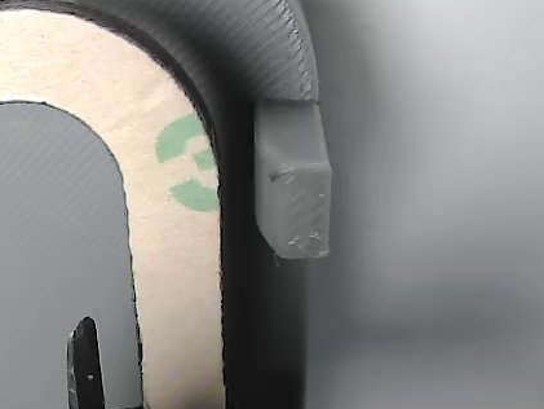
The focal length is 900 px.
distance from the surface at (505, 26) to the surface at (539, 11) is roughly 0.008 m
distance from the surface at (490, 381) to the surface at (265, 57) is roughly 0.123 m
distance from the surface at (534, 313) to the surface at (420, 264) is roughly 0.032 m
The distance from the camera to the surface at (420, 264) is 0.191 m.
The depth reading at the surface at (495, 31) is 0.167 m.
